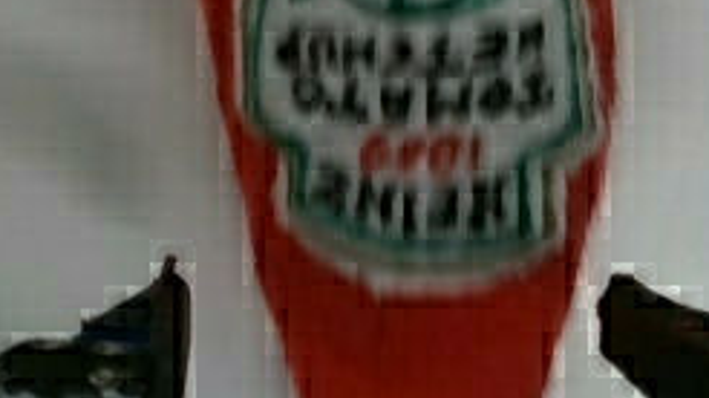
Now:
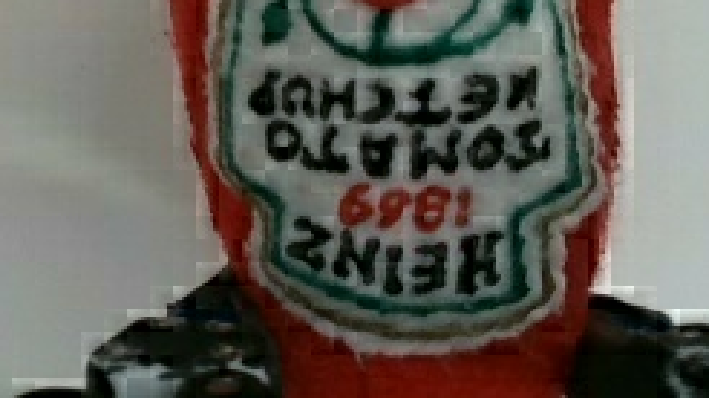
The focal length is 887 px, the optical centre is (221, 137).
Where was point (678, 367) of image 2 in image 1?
on the gripper
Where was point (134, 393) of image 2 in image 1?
moved
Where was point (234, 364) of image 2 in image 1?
on the gripper
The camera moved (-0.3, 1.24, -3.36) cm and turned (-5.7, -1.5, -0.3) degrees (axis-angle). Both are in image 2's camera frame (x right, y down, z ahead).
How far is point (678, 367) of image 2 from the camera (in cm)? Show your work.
Match in image 1: it moves with the camera, so can't triangulate
Estimated depth ≈ 12.0 cm
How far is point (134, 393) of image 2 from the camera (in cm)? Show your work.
Match in image 1: it moved, so can't triangulate
Estimated depth ≈ 11.4 cm
